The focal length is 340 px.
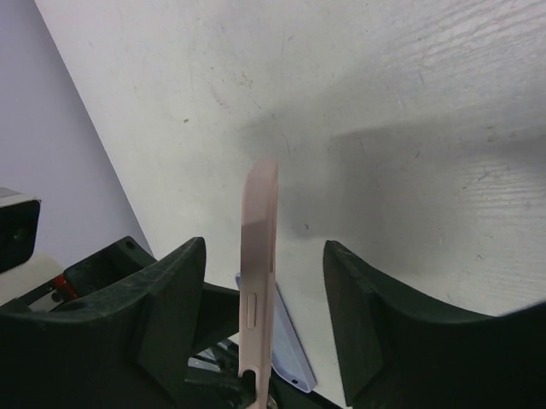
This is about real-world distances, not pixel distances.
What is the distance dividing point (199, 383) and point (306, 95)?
18.1 centimetres

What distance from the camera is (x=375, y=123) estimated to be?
0.637 ft

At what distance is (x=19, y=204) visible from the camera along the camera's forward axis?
18.6cm

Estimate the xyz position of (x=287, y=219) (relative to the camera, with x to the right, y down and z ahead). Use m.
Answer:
(0.014, 0.014, 0.301)

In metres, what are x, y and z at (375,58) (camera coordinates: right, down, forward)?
(0.056, -0.077, 0.178)

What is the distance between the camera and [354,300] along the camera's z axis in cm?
9.6

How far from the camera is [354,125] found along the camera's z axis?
0.675ft

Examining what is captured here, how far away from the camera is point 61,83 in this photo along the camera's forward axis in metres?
0.680

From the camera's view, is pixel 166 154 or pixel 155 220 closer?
pixel 166 154

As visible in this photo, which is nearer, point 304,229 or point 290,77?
point 290,77

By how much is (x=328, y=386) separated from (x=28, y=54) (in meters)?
0.782

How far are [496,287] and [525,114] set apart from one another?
0.302 ft

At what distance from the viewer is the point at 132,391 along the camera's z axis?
0.236 ft

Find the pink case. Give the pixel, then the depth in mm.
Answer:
[258, 281], 144 mm

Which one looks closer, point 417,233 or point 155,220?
point 417,233

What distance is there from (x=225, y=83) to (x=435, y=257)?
213 millimetres

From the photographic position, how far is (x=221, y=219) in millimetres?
404

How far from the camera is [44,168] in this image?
658mm
